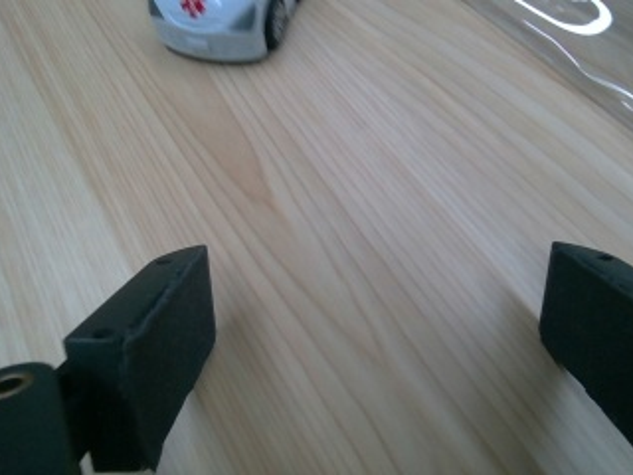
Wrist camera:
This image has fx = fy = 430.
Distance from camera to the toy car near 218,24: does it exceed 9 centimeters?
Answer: yes
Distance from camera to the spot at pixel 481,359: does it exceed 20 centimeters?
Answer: no
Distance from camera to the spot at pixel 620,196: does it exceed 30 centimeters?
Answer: no
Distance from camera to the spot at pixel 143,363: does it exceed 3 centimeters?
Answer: yes
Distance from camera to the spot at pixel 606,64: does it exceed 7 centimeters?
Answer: yes
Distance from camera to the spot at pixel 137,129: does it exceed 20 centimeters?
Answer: no
